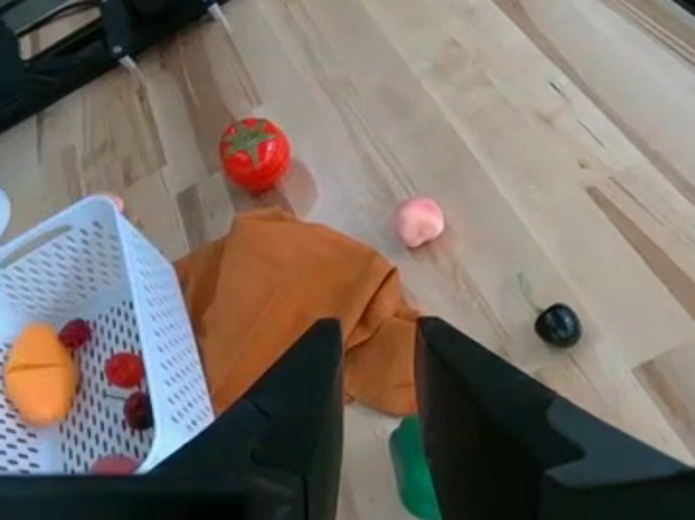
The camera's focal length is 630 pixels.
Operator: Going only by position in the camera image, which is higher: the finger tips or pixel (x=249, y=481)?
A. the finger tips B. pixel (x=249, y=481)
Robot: A
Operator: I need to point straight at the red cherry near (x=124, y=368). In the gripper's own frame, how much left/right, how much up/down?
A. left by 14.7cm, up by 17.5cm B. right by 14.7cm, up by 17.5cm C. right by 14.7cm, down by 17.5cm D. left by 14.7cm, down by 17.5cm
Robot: D
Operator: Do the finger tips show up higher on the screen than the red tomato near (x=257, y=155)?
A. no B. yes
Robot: A
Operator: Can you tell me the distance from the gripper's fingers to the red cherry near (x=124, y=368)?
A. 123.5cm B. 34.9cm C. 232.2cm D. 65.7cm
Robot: B
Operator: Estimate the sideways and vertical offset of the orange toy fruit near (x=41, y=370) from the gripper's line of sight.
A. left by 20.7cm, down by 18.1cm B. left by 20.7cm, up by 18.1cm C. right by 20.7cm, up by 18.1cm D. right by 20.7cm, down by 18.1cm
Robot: A
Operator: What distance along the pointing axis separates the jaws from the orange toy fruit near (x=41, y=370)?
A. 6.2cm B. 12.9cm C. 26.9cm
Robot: C
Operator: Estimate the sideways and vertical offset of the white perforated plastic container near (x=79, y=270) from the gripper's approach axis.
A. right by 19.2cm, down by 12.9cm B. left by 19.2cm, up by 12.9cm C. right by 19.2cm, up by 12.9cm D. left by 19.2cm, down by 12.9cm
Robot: D
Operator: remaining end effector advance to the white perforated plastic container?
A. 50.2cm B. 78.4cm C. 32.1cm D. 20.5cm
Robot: C
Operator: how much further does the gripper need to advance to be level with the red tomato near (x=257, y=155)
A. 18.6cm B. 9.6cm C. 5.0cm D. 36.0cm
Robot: D
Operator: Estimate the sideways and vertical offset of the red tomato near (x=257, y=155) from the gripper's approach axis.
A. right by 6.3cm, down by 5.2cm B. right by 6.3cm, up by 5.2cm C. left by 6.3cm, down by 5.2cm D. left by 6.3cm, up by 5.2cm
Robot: C
